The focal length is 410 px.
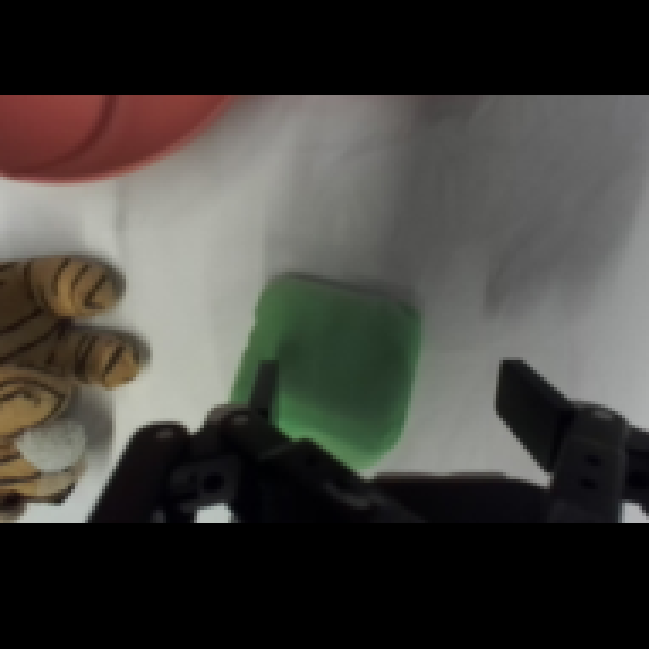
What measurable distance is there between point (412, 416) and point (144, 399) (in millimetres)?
149

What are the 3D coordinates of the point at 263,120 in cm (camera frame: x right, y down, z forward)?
(-2.7, -9.1, 18.0)

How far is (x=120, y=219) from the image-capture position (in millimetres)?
199

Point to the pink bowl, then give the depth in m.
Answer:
(79, 130), 0.164 m

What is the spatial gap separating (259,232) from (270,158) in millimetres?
34

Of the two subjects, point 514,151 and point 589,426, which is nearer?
point 589,426

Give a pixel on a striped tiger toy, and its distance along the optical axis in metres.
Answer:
(22, 355), 0.189 metres

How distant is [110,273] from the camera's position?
20.8cm

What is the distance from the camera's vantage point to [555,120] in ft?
0.566

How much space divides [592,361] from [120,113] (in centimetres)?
24.7

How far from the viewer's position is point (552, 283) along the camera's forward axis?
0.195 metres

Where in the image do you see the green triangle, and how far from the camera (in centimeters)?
(334,368), 17.3 centimeters

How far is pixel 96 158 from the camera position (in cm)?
14.7

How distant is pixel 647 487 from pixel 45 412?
0.211 m

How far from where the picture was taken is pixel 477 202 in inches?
7.29

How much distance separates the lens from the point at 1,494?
0.649ft

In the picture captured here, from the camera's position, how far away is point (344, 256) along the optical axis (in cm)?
19.7

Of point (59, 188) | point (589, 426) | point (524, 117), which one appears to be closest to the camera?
point (589, 426)

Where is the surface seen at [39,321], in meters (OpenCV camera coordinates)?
(-0.139, -0.002, 0.198)

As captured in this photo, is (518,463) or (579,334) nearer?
(579,334)
